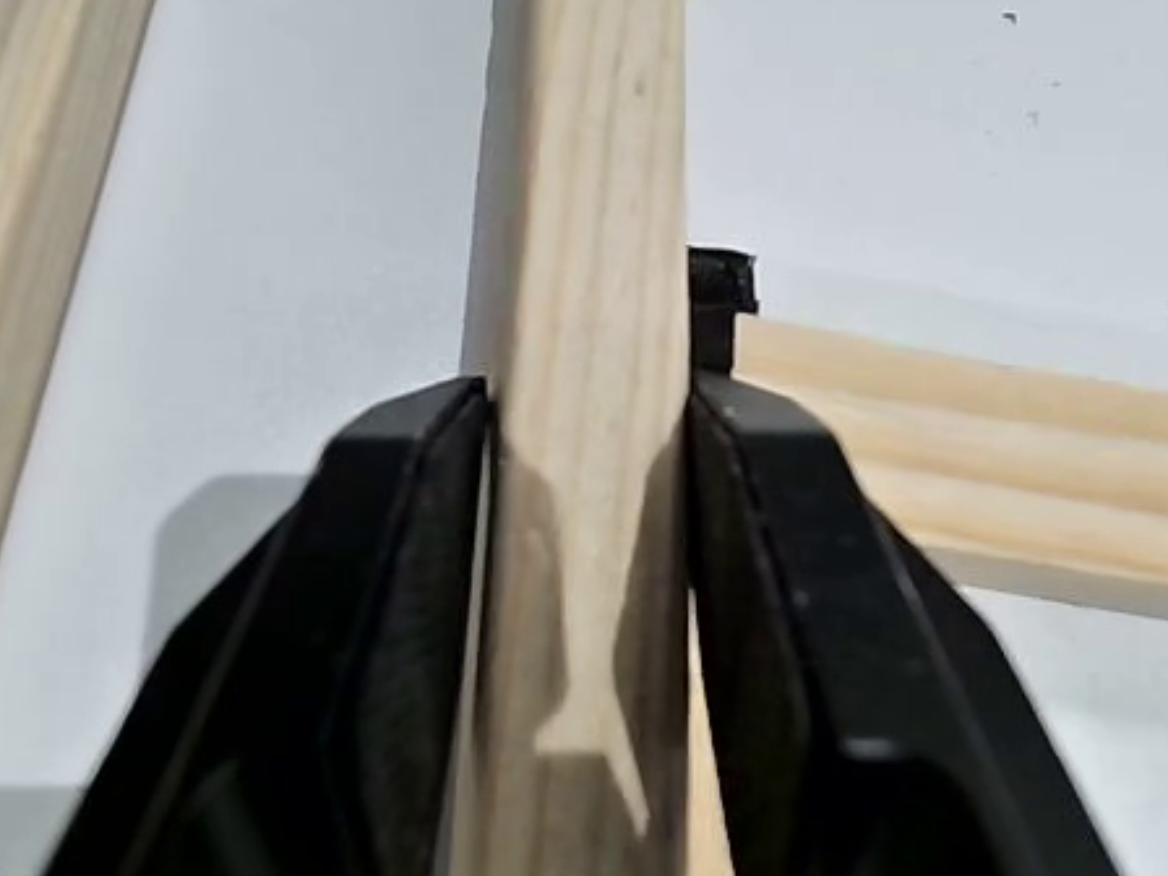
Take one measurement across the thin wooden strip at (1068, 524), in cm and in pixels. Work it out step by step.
True span ≈ 3.5 cm
Endpoints: (1054, 601), (1094, 383)
Span in pixels = √((1094 - 1054)² + (601 - 383)²) = 222 px
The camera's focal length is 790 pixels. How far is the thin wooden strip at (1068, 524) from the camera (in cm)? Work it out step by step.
Depth = focal length · true span / span in pixels = 790 · 3.5 / 222 = 12.5 cm
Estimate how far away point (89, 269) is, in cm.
12.6
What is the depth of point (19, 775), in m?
0.104
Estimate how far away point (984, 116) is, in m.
0.158
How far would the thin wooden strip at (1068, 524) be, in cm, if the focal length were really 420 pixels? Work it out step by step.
Depth = focal length · true span / span in pixels = 420 · 3.5 / 222 = 6.6 cm
